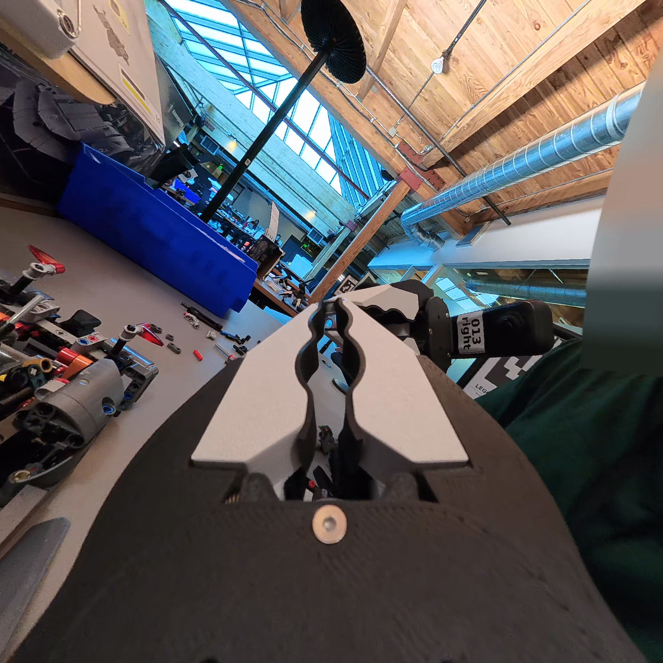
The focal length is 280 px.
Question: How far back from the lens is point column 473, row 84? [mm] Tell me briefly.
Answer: In camera coordinates, point column 473, row 84 has a depth of 2851 millimetres.

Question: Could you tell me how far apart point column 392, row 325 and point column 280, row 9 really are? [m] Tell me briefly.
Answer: The straight-line distance between point column 392, row 325 and point column 280, row 9 is 5.21 metres.

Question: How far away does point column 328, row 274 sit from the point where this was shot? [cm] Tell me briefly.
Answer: Along the camera's viewing axis, point column 328, row 274 is 428 centimetres out.

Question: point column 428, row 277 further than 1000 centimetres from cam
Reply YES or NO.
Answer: NO

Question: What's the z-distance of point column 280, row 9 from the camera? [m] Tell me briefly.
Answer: Relative to the camera, point column 280, row 9 sits at a depth of 3.48 metres.

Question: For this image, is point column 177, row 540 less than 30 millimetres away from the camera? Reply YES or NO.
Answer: NO

